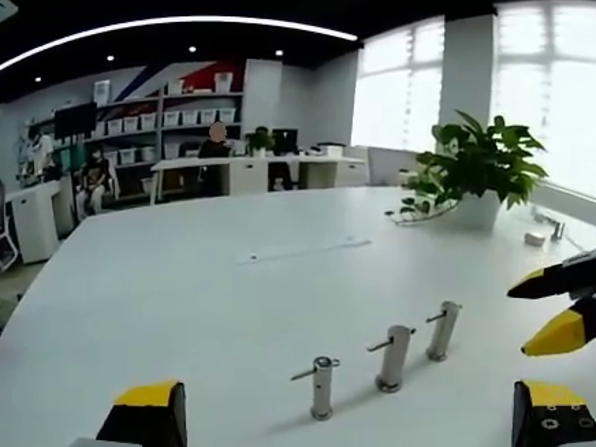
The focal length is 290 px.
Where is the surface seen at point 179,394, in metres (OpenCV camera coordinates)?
(-0.049, 0.063, 0.092)

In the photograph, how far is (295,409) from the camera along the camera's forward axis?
0.210m

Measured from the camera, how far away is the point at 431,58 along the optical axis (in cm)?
294.9

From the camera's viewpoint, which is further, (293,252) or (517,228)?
(517,228)

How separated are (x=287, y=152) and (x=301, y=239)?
11.548ft

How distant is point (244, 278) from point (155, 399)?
1.212 feet

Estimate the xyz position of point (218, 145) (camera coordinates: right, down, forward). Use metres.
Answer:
(-1.094, -1.059, 3.727)

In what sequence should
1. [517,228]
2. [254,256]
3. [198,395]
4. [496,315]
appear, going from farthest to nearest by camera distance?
[517,228], [254,256], [496,315], [198,395]

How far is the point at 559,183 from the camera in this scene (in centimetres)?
165.4

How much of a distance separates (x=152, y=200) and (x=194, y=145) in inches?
98.68

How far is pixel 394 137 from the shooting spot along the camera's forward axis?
3744mm

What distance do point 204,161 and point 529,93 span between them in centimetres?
340.7

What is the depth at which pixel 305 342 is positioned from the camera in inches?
11.78

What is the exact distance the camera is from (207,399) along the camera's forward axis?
21.6cm

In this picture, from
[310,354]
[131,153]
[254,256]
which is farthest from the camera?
[131,153]

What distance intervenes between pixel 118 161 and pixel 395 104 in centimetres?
468.7

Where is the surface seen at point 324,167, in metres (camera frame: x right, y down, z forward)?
(0.332, -0.728, 3.702)

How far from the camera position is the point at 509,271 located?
46.9 cm

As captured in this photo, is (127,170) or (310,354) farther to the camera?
(127,170)

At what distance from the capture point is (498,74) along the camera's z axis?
2072 millimetres

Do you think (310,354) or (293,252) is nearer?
(310,354)

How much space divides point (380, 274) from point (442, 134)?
1.966 ft

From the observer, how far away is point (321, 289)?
1.358ft
